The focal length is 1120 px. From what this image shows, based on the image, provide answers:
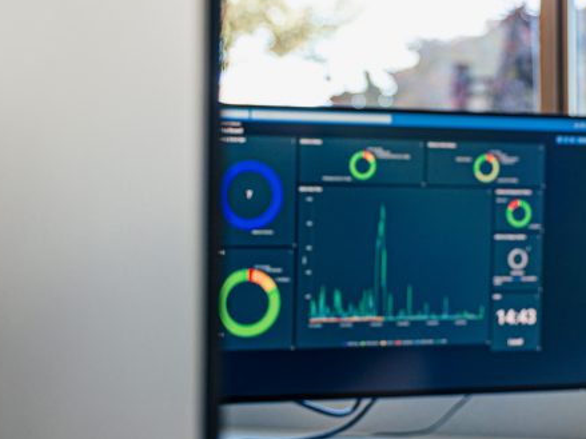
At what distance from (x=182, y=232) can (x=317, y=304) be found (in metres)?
1.05

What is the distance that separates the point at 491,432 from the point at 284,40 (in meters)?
1.02

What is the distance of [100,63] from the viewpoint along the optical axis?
18.6 inches

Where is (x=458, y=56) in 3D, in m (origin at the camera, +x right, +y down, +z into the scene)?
(0.33, -0.32, 2.22)

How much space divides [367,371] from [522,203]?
318 mm

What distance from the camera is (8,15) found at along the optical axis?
50cm

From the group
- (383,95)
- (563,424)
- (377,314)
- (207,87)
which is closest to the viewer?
(207,87)

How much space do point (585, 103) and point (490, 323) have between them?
0.66 metres

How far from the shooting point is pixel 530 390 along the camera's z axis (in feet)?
5.13

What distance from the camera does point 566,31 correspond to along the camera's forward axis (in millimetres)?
2014

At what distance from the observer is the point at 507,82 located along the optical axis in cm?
216

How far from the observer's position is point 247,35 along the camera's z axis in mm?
2576

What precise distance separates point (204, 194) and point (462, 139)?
1.12 m

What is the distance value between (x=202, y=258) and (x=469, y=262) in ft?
3.70

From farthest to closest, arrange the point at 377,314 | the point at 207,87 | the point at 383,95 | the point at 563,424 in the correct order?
1. the point at 383,95
2. the point at 563,424
3. the point at 377,314
4. the point at 207,87

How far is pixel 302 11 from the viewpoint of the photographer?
2.52 m

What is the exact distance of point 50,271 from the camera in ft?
1.58

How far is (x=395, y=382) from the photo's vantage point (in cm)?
152

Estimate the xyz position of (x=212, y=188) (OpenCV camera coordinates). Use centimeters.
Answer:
(-3, -1, 44)

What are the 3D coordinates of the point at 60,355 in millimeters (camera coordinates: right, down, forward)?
(-97, 57, 482)

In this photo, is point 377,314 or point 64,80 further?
point 377,314

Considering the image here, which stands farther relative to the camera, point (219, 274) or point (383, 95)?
point (383, 95)

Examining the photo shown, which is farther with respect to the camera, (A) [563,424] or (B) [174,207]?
(A) [563,424]
